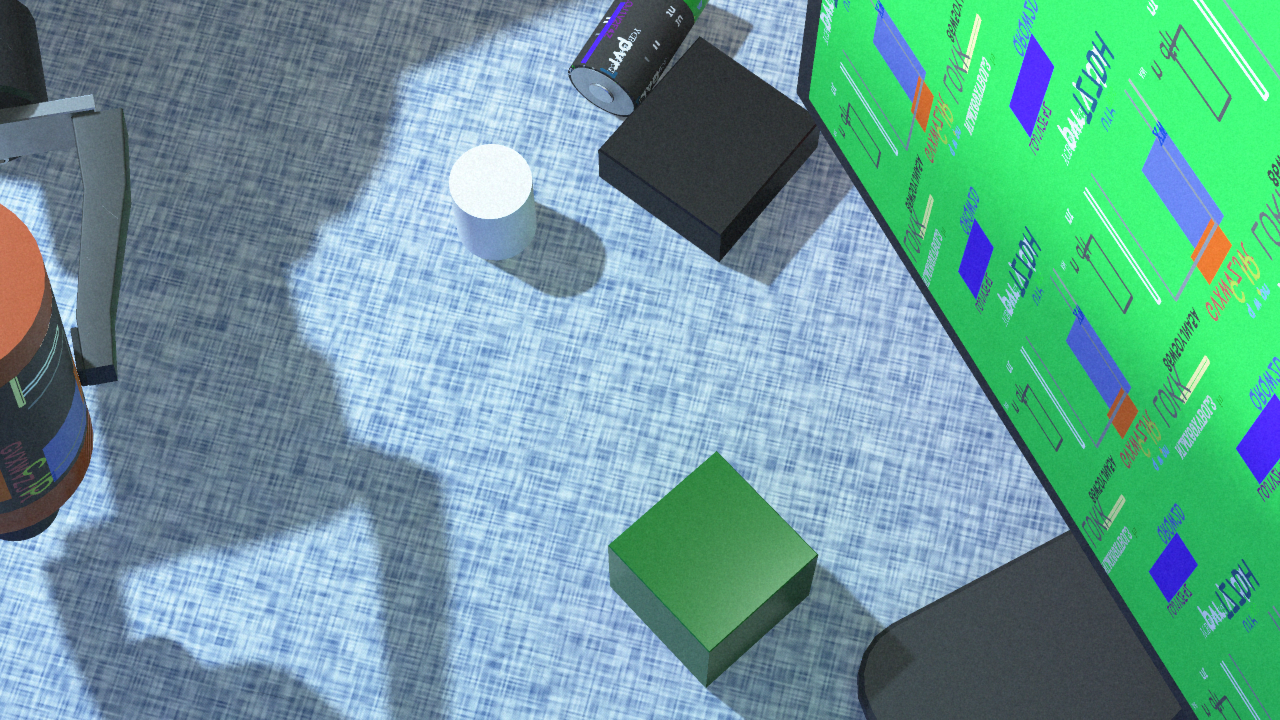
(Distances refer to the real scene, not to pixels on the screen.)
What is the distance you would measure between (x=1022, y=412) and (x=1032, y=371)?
3.2 centimetres

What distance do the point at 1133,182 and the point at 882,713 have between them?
0.299 meters

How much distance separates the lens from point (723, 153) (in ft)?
3.052

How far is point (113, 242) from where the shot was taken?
0.773 m

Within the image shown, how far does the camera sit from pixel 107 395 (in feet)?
3.020

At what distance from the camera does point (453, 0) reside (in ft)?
3.233

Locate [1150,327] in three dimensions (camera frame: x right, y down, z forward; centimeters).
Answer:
(14.5, -0.9, 66.2)

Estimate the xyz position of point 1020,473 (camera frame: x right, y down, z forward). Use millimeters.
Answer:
(148, 44, 907)

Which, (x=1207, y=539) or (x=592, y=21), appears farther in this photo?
(x=592, y=21)

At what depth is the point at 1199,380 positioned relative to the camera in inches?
25.47

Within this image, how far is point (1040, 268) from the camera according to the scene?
0.722 m

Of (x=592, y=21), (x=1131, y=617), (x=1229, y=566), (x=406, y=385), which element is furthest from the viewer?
(x=592, y=21)

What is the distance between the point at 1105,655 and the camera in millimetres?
870

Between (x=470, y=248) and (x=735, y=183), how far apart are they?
110 mm

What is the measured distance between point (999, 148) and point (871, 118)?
0.347 feet

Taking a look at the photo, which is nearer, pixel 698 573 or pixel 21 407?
pixel 21 407

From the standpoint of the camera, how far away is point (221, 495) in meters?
0.905
